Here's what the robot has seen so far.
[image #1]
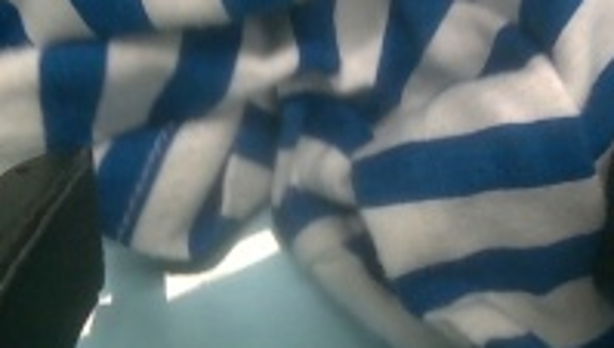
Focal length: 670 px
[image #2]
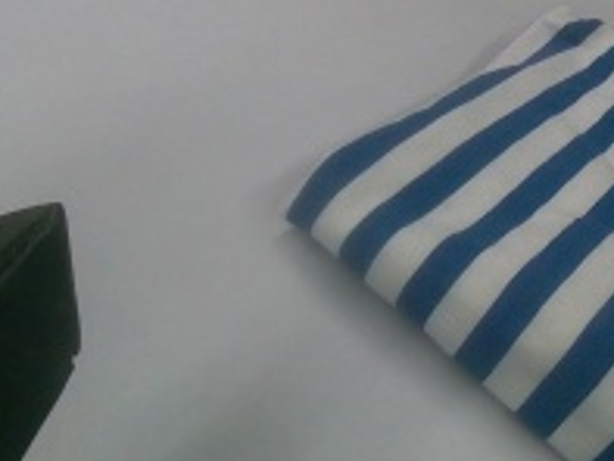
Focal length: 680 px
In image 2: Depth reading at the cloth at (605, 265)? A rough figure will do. About 7 in
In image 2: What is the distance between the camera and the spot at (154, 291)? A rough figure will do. About 7 in
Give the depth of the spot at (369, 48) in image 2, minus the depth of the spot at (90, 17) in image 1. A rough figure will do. 6 in
